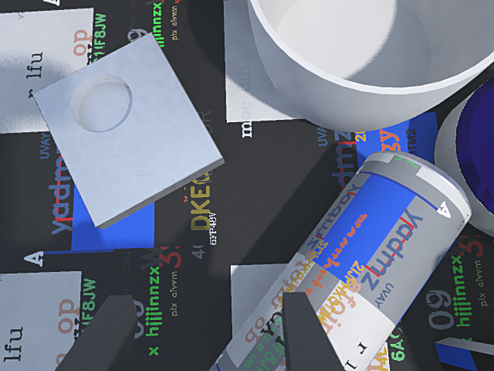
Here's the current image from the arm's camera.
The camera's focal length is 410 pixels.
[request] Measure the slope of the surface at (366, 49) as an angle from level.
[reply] about 0 degrees
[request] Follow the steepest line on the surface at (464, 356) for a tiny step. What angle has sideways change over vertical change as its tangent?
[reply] about 11 degrees
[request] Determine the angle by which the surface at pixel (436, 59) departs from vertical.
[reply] about 16 degrees
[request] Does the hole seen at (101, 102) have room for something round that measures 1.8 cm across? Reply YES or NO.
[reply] YES
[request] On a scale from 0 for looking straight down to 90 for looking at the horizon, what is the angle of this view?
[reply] about 12 degrees
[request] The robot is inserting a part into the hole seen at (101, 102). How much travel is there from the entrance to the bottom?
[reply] about 1.0 cm
